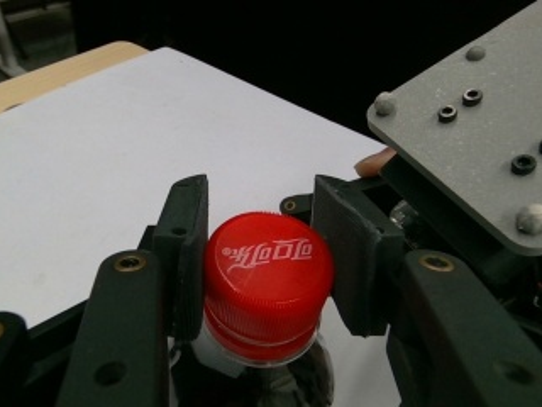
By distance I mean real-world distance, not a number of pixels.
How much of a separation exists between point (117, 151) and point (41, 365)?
35.6 cm

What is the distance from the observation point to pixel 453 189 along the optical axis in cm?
9.8

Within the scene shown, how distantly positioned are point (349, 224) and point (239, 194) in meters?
0.29

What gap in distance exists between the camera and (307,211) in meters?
0.17

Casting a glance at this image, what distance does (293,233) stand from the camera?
106 millimetres

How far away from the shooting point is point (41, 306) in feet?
0.85

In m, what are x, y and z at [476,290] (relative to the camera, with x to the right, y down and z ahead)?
(0.037, 0.016, 0.071)

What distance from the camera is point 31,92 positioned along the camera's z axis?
45.4 centimetres

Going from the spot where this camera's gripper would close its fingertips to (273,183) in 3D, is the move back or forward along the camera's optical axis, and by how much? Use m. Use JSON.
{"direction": "forward", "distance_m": 0.290}

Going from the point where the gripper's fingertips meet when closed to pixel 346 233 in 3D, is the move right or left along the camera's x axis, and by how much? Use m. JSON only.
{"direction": "right", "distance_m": 0.020}

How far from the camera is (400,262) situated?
0.08 meters

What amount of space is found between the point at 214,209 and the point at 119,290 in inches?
11.63

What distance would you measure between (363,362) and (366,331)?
0.22m

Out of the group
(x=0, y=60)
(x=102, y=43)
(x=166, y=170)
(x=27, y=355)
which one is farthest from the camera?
(x=0, y=60)

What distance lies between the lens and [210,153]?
1.366 ft

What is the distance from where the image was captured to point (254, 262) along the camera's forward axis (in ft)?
0.31

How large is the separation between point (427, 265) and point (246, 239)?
0.04 m

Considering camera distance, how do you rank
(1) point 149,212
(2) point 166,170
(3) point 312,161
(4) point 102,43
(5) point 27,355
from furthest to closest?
(4) point 102,43 → (3) point 312,161 → (2) point 166,170 → (1) point 149,212 → (5) point 27,355

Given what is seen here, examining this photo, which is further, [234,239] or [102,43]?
[102,43]

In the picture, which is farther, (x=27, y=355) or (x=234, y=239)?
(x=234, y=239)

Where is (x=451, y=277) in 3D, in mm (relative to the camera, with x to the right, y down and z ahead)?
(34, 14, 74)

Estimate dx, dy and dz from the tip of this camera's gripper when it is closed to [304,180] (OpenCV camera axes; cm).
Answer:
(3.7, -2.8, 30.5)

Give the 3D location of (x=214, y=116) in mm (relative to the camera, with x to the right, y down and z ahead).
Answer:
(-73, -112, 466)

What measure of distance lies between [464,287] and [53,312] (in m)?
0.28

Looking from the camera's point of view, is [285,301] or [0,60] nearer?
[285,301]

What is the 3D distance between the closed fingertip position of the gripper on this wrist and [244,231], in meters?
0.01

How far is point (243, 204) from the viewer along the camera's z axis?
0.37 metres
